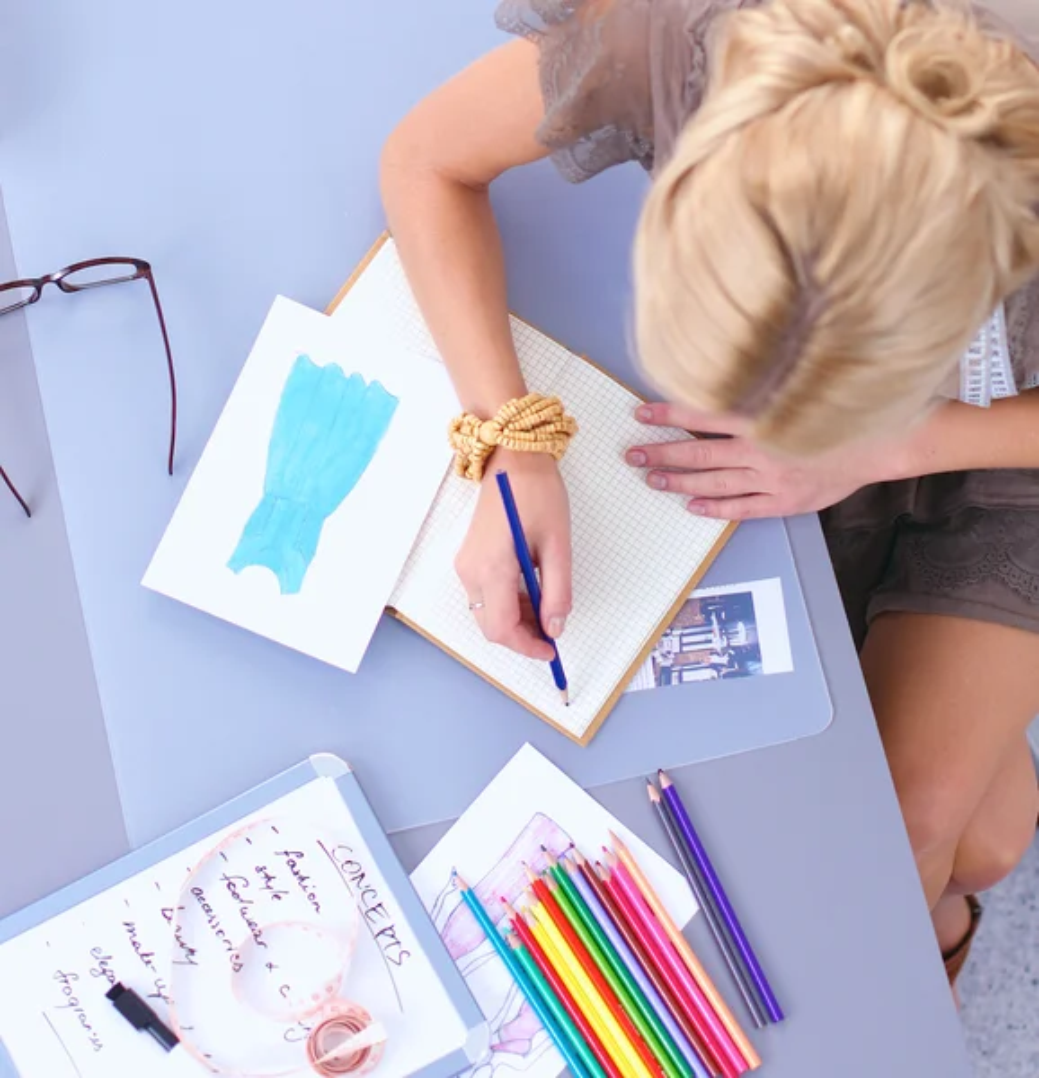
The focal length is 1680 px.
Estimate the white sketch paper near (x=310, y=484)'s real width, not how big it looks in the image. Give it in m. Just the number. 0.15
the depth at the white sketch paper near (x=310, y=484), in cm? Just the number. 109
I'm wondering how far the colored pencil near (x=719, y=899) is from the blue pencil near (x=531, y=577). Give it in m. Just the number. 0.23
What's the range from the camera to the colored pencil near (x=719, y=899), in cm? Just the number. 104
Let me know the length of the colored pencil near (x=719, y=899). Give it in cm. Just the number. 17
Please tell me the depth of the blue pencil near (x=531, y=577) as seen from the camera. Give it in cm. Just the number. 105
